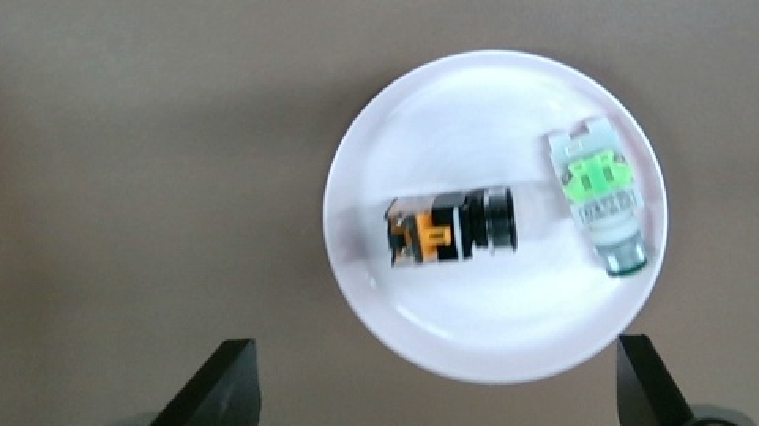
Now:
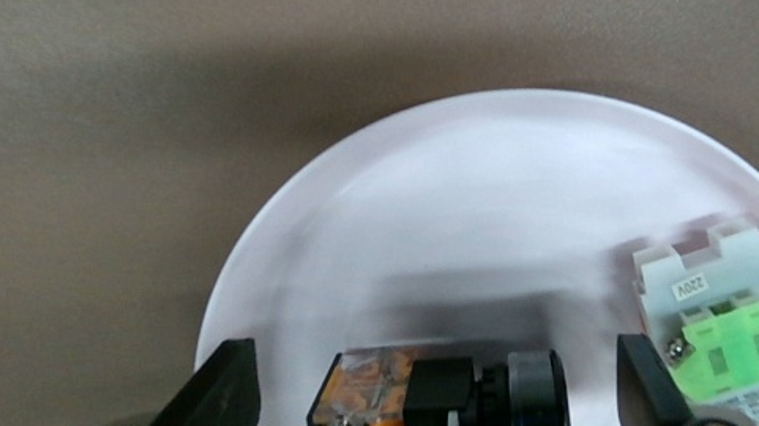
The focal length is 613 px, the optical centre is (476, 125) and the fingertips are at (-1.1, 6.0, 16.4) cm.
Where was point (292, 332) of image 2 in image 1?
[370, 190]
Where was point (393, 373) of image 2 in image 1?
[425, 200]
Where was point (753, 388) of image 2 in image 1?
[604, 195]
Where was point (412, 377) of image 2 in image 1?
[435, 199]
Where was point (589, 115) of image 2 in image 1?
[524, 66]
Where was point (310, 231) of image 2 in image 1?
[378, 134]
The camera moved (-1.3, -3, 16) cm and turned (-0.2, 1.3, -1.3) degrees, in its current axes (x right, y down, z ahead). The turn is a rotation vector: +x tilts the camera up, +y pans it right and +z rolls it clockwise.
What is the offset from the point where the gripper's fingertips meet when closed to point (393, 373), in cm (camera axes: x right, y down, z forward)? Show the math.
In image 1: (425, 200)
Lens distortion: small
With the camera's turn undone = (425, 200) rotated by (0.2, -1.3, 1.3) degrees = (409, 197)
Shift in y = 197 − 373 = -176 px
Pixels from centre = 197 − 125 = 72 px
Depth = (focal length × move down − pixels from centre × move ahead) ÷ shift = (613 × (-3) − 72 × 16) ÷ (-176) = (-1839 − 1152) ÷ (-176) = -2991 ÷ (-176) = 17.0 cm
Right of the camera = (x − centre x) × depth ÷ focal length = (393 − 476) × 17.0 ÷ 613 = -2.3 cm
Down from the camera = (y − centre y) × depth ÷ focal length = (373 − 125) × 17.0 ÷ 613 = 6.9 cm
From the fingertips = (right, down, depth) − fingertips = (-2.3, 6.9, 17.0) − (-1.1, 6.0, 16.4) = (-1.2, 0.9, 0.6) cm
Between the fingers? maybe
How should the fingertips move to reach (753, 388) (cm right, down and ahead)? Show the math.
In image 1: (604, 195)
Lens distortion: small
With the camera's turn undone = (604, 195) rotated by (0.2, -1.3, 1.3) degrees = (588, 195)
Shift in y = 195 − 388 = -193 px
Pixels from centre = 195 − 125 = 70 px
Depth = (focal length × move down − pixels from centre × move ahead) ÷ shift = (613 × (-3) − 70 × 16) ÷ (-193) = (-1839 − 1120) ÷ (-193) = -2959 ÷ (-193) = 15.3 cm
Right of the camera ≈ 7.0 cm
Down from the camera ≈ 6.7 cm
From the fingertips = (right, down, depth) − fingertips = (7.0, 6.7, 15.3) − (-1.1, 6.0, 16.4) = (8.1, 0.7, -1.1) cm
Between the fingers? no
